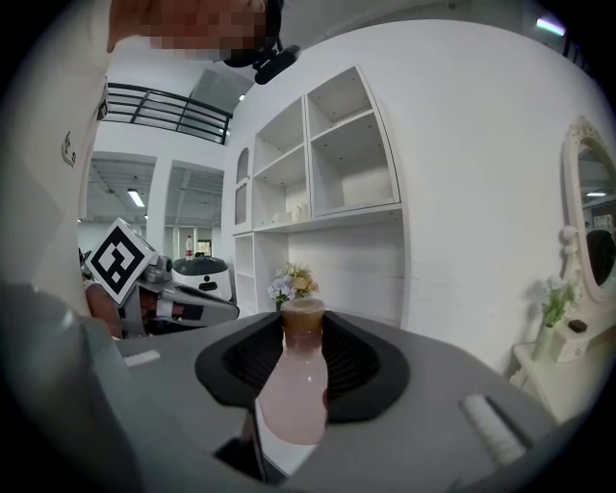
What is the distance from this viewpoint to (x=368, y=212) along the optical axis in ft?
1.20

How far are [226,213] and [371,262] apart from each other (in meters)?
1.72

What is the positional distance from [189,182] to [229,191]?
1.40 m

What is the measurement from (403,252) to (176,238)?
6803 millimetres

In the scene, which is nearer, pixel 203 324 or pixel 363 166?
pixel 203 324

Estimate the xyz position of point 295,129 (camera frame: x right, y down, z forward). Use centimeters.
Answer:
(-7.5, -65.9, 71.9)

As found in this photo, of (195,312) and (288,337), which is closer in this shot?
(288,337)

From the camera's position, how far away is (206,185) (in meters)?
2.38

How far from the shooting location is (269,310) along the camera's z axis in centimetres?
78.0

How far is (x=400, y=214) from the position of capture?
0.38 metres

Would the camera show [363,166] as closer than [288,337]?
No

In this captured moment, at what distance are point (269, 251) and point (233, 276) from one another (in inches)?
39.65

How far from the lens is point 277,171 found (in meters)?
0.71

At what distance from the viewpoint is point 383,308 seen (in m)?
0.54

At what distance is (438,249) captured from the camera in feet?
1.36

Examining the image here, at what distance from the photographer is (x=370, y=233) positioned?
58.9 centimetres

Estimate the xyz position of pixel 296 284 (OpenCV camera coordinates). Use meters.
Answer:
(-0.057, 0.220, 0.743)
